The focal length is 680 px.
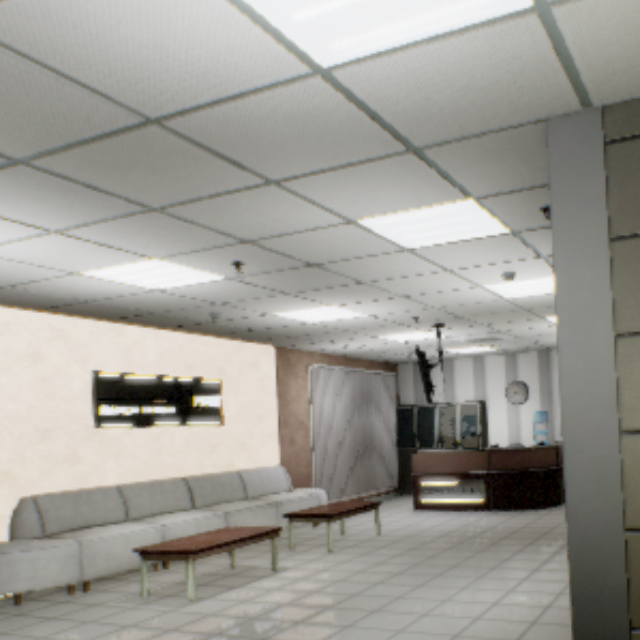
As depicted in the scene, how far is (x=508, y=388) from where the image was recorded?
15.6m

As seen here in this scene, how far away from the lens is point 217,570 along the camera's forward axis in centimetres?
856

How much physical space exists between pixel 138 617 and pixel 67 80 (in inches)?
197

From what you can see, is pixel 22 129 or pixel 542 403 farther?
pixel 542 403

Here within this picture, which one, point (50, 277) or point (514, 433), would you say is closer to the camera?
point (50, 277)

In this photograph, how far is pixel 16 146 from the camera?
4.13 metres

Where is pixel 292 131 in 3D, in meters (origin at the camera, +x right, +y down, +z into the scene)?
(-0.12, -0.97, 3.89)

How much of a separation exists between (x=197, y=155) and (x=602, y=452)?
9.16 ft

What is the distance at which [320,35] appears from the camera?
118 inches

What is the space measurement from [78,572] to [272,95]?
629cm

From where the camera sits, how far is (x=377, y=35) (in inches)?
117

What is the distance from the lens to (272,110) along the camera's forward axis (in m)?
3.65

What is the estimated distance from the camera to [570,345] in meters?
3.44

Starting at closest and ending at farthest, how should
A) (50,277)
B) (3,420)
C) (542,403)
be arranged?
(50,277)
(3,420)
(542,403)

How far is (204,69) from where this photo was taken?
10.8 ft

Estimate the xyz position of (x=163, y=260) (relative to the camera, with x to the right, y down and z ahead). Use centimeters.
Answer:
(-136, -49, 663)

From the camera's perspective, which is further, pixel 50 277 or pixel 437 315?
pixel 437 315

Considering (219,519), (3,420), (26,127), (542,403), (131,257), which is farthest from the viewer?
(542,403)

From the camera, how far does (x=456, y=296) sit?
8.53 metres

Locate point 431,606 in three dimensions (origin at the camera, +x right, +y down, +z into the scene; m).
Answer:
(1.03, 2.68, 6.00)

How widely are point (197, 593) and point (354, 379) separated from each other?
8.14 metres

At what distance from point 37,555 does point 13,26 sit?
20.1 ft

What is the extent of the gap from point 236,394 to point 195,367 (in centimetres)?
103
